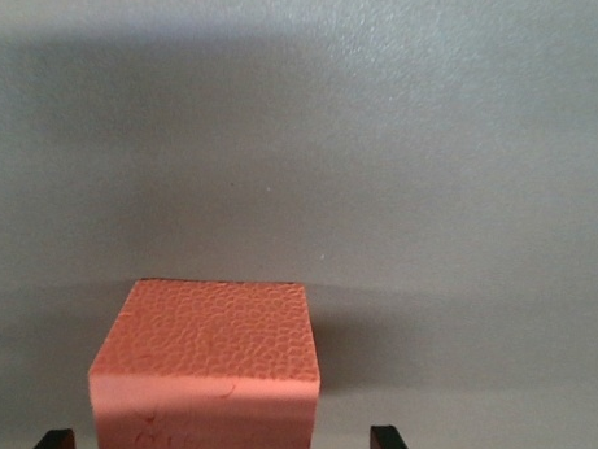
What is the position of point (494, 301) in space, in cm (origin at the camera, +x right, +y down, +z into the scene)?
(7.3, 2.9, 19.2)

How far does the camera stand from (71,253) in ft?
0.57

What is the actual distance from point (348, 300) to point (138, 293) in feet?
0.25

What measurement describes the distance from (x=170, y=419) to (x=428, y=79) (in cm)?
13.0

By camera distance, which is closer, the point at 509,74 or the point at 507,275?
the point at 509,74

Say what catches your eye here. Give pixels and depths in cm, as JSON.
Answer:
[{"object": "orange block", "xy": [206, 413], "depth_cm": 13.0}]

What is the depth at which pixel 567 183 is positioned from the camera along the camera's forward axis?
18.0 cm

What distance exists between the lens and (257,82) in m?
0.16

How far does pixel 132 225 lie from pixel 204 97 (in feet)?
0.17

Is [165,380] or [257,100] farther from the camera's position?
[257,100]

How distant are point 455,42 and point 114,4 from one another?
4.17 inches

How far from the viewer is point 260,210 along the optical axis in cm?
17.5

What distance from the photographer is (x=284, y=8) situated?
0.516 feet

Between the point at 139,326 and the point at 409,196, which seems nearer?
the point at 139,326

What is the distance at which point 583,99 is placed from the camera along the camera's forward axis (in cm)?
17.2

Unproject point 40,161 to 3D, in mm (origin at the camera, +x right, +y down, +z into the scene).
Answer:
(-87, -21, 164)

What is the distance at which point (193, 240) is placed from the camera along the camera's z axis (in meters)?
0.18

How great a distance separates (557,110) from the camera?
17.3 centimetres
